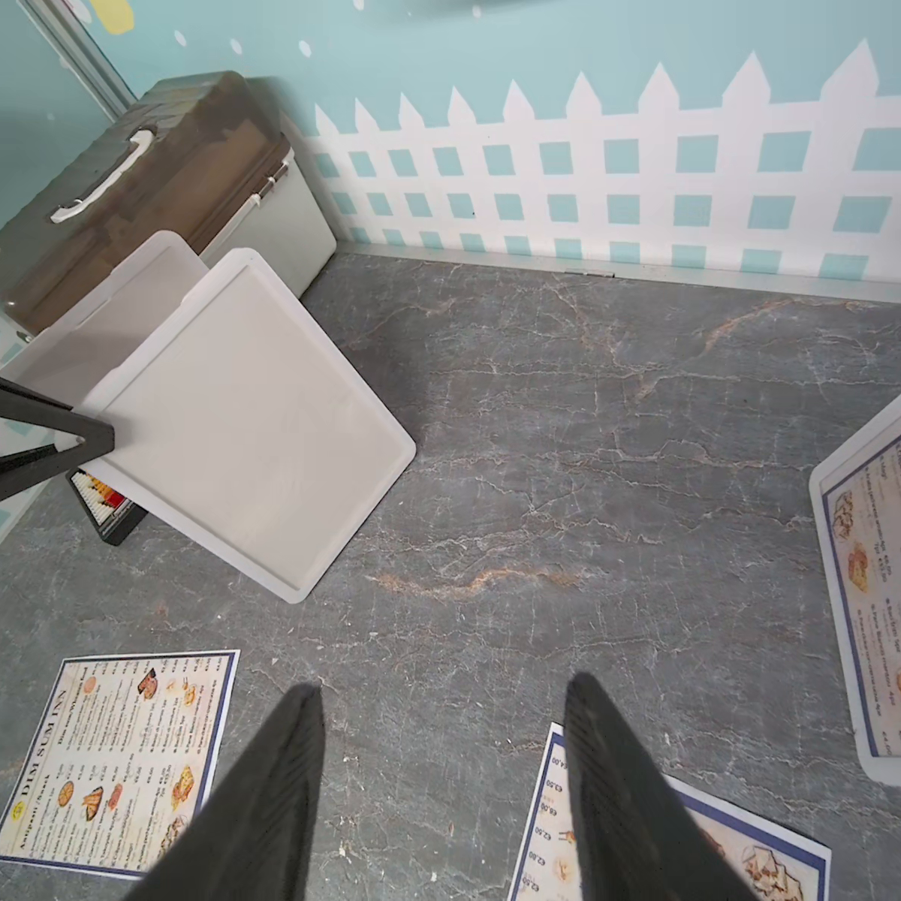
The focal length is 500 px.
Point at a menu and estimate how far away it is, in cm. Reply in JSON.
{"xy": [115, 780], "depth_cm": 41.2}
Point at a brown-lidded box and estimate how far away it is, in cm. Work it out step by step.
Location: (215, 145)
Endpoints: (14, 320), (251, 99)
Apparent span = sqrt((251 - 14)^2 + (320 - 99)^2) = 324 px
True span ≈ 31.0 cm
Depth = focal length * true span / apparent span = 500 * 31.0 / 324 = 47.8 cm
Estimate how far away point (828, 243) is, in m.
0.425
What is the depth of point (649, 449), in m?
0.400
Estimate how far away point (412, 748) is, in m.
0.350
